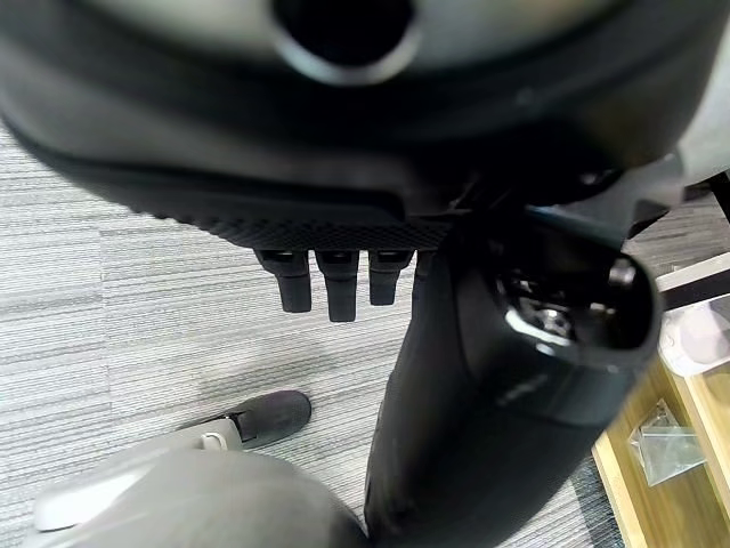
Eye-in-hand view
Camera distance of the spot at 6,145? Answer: Maybe 50.8 cm.
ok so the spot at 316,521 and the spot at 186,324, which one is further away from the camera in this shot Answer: The spot at 186,324 is the farther one.
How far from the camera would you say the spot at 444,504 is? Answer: Around 7.6 cm.
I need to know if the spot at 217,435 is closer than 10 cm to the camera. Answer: no
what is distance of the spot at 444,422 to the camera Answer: About 6.9 cm.
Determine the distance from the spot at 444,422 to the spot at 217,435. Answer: The distance is about 36.7 cm.
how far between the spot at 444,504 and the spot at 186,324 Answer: My estimate is 53.8 cm.
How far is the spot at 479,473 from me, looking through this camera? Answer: Close to 6.8 cm.
